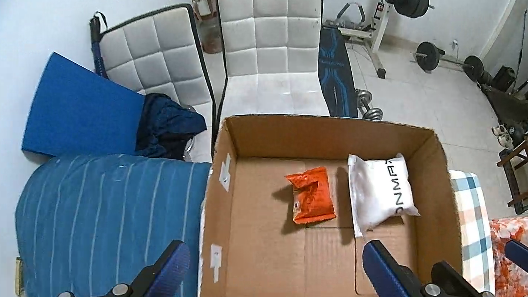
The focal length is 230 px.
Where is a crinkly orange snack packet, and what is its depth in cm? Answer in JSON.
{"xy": [312, 193], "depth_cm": 33.0}
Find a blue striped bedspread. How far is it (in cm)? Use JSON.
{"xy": [99, 206], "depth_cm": 36.3}
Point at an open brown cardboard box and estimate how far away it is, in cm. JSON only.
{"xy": [321, 280], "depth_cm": 32.6}
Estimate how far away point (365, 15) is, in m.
1.528
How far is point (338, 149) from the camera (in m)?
0.374
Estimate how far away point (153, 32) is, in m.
0.602
